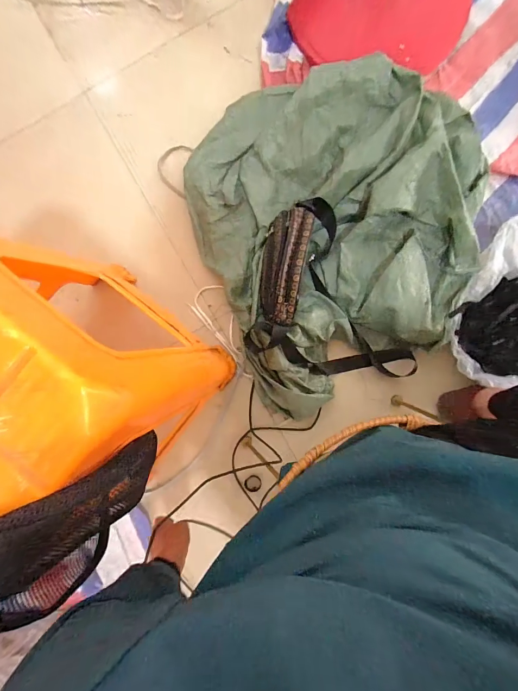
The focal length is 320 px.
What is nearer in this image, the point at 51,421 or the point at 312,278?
the point at 51,421

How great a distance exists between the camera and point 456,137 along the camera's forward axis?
2.128 feet

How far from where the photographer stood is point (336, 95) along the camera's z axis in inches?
24.56

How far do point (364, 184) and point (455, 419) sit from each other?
0.523 metres

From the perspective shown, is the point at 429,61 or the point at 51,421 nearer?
the point at 51,421

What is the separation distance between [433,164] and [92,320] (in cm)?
76.9

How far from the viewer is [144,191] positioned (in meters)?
0.748

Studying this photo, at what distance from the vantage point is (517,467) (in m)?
0.292

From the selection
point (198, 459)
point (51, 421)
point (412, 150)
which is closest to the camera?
point (51, 421)

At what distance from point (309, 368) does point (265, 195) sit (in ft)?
1.263

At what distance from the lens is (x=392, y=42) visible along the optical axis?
71.4 cm

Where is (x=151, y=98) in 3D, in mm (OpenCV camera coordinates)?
(-237, -546, 709)

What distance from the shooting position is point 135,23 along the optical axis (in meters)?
0.750

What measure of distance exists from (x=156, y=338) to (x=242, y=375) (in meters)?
0.270

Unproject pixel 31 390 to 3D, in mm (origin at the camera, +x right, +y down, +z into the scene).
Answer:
(-179, 36, 252)

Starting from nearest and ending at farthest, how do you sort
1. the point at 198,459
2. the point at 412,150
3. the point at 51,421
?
the point at 51,421, the point at 412,150, the point at 198,459

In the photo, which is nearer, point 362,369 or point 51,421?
point 51,421

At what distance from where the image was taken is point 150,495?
722 millimetres

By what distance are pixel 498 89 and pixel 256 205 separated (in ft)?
2.031

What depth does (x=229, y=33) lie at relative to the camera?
748 mm

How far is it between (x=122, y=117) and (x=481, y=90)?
0.816 m

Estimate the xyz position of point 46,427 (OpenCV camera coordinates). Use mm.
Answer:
(-169, 65, 254)

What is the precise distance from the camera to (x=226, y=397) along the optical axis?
71.9 cm
